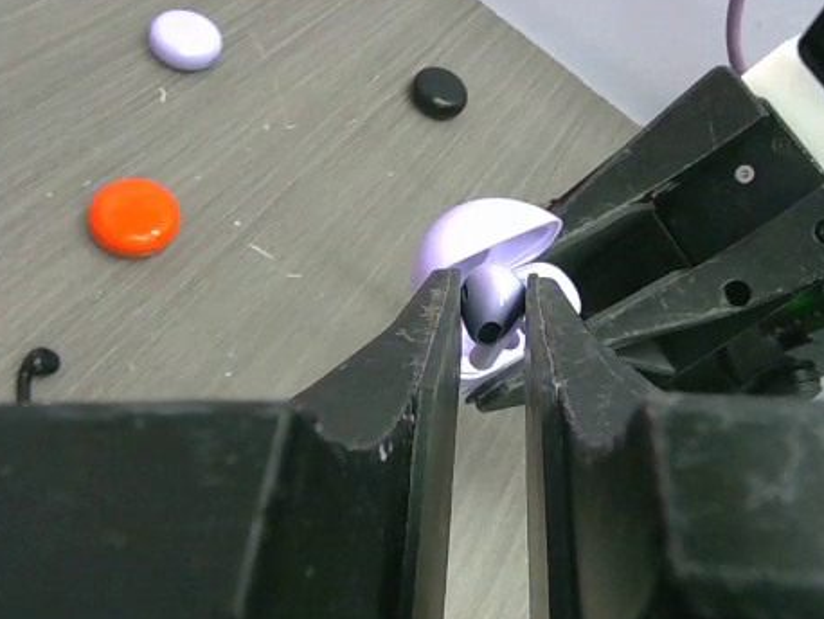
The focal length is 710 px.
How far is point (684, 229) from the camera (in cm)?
23.6
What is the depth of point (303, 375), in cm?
42.5
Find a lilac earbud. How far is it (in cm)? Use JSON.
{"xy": [490, 290], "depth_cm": 14.0}
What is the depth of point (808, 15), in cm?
63.6
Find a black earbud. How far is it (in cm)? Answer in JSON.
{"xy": [42, 362], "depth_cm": 35.8}
